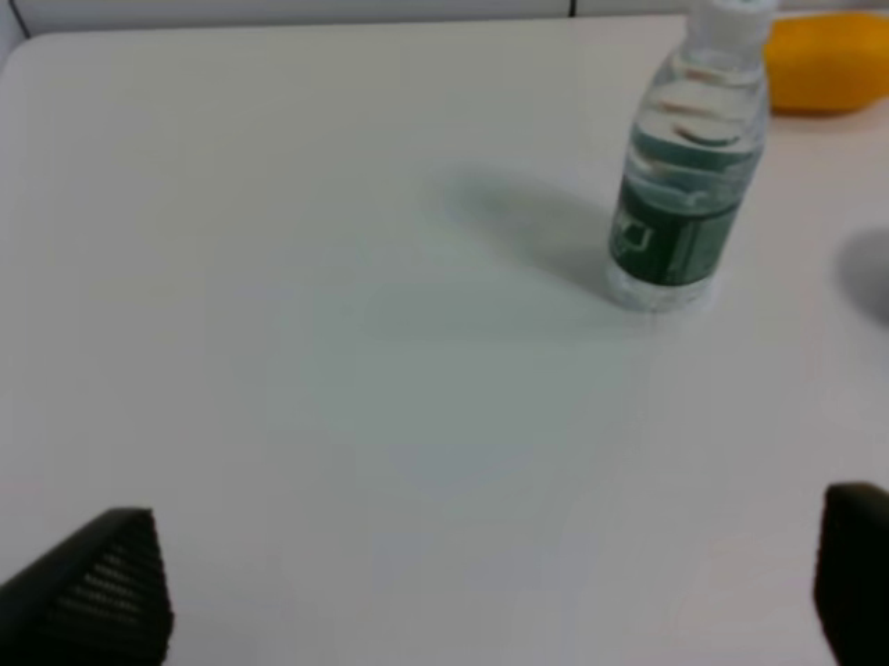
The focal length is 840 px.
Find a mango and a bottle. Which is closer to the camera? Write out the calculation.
Mango: pixel (828, 63), depth: about 50.7 cm
Bottle: pixel (689, 165), depth: about 36.2 cm
Depths: 36.2 < 50.7
Answer: bottle
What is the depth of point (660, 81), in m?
0.355
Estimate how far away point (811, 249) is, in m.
0.469
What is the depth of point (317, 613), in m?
0.338
